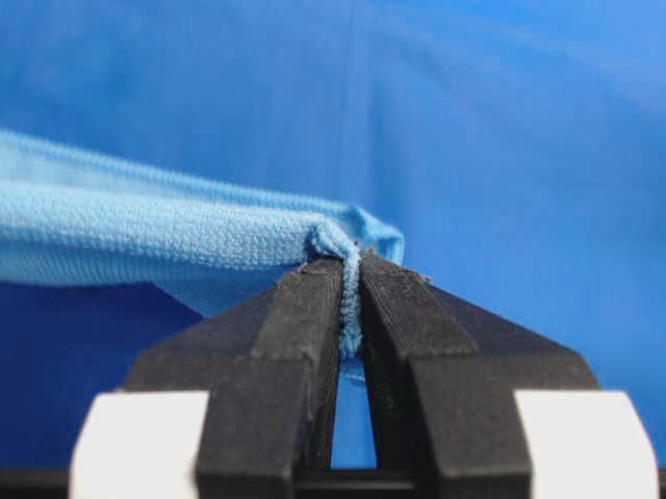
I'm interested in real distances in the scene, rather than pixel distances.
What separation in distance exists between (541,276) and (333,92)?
12.2 centimetres

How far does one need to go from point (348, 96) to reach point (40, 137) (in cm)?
13.1

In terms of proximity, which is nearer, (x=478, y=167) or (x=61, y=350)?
(x=61, y=350)

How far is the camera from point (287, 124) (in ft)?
0.93

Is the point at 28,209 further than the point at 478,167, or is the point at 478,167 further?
the point at 478,167

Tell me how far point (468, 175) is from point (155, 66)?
0.14 m

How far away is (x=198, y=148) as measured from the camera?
268 millimetres

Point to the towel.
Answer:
[157,234]

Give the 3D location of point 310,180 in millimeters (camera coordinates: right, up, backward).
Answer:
(-4, 27, -274)

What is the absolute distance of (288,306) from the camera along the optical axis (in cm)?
10.7

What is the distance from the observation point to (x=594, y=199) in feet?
1.01

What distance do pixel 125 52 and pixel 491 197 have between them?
171 mm

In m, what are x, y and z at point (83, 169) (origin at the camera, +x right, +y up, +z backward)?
(-0.090, 0.029, -0.252)

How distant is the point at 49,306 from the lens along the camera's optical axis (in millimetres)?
226

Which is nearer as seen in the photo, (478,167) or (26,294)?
(26,294)

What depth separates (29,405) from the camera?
0.21m

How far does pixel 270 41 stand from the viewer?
303mm

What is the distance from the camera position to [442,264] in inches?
10.70
